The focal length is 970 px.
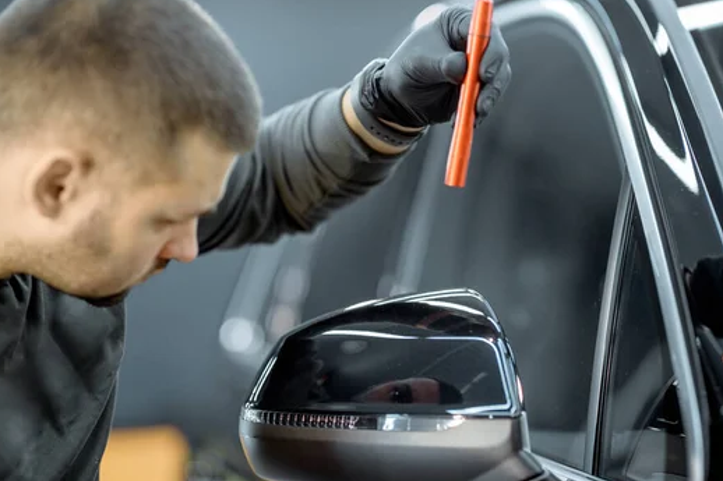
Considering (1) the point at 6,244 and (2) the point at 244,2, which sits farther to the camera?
(2) the point at 244,2

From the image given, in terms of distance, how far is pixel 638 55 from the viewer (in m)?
1.00

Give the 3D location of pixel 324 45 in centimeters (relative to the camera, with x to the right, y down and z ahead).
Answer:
(-14, -76, 377)

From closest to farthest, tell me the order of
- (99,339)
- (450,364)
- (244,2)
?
1. (450,364)
2. (99,339)
3. (244,2)

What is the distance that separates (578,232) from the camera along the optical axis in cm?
120

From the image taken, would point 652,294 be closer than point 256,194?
Yes

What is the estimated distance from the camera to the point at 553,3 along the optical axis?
1249mm

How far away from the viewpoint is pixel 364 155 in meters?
1.49

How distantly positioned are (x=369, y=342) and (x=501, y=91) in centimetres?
47

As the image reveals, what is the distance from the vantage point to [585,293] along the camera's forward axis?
115 centimetres

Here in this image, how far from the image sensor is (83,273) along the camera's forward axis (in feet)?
3.28

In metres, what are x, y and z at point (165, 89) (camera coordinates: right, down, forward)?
(-0.19, -0.14, 0.92)

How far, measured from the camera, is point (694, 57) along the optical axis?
3.13 ft

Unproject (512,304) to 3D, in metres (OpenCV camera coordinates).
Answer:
(0.21, 0.09, 1.38)

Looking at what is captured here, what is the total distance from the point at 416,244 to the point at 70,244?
772 mm

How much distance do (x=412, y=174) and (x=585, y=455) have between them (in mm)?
807

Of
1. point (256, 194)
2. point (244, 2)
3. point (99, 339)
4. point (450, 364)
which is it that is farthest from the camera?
point (244, 2)

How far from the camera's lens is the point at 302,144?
1.59 meters

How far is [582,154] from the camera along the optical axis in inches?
47.5

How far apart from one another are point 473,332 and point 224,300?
7.86 feet

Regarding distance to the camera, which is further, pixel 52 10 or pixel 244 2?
pixel 244 2

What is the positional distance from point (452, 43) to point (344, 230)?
645 millimetres

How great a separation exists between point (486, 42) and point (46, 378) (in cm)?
66
